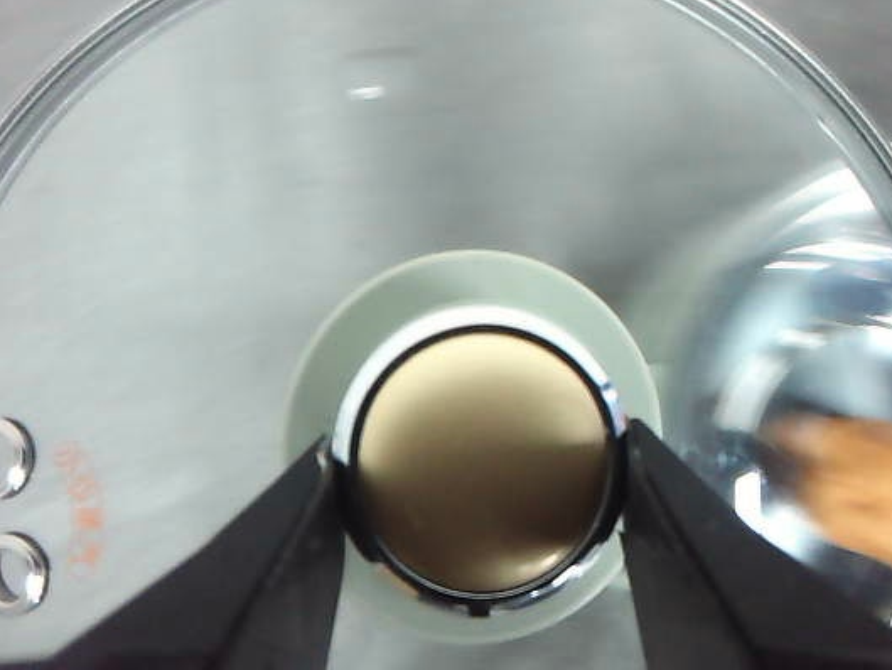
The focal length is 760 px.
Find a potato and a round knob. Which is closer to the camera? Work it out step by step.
Potato: at (877, 483), depth ≈ 30.6 cm
Round knob: at (483, 466), depth ≈ 9.3 cm
Compare the depths: 9.3 < 30.6
Answer: round knob
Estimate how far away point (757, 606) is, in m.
0.065
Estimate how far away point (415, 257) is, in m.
0.391
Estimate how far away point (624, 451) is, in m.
0.096
